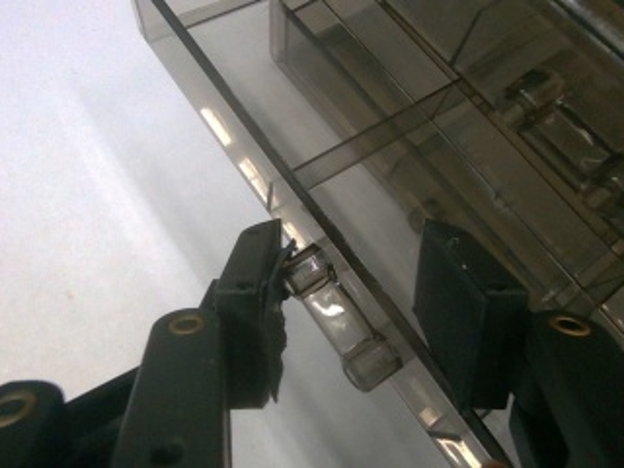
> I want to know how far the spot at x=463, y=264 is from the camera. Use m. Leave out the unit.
0.079
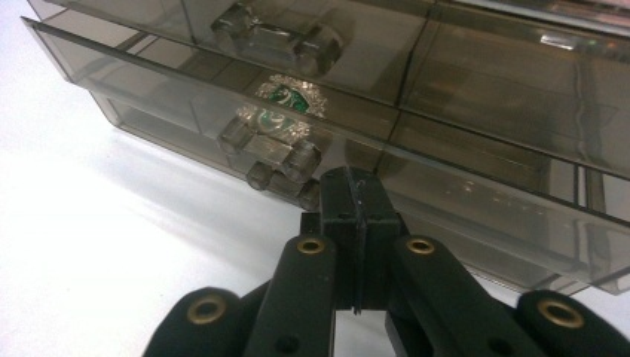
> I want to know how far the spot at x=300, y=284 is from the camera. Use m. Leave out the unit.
0.061
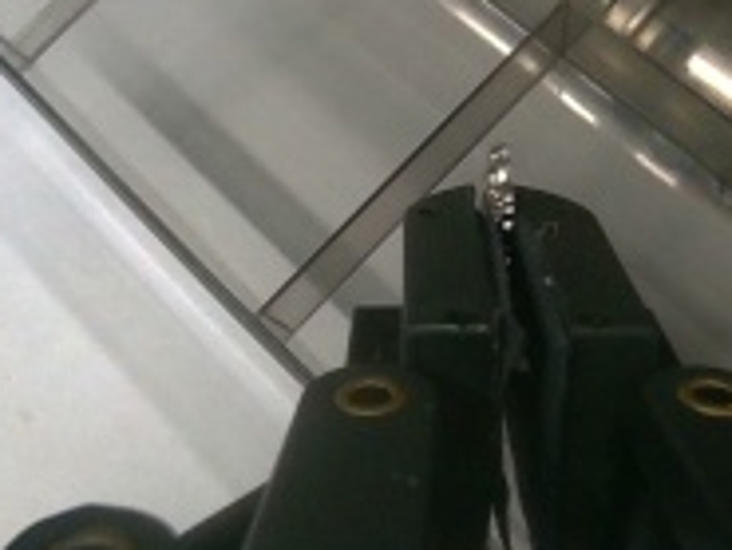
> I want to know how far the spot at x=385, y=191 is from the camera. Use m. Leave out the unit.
0.172
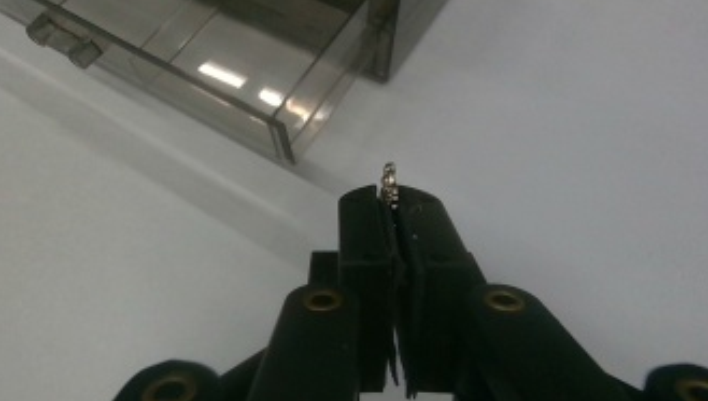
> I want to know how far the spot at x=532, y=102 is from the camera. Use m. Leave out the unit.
0.246
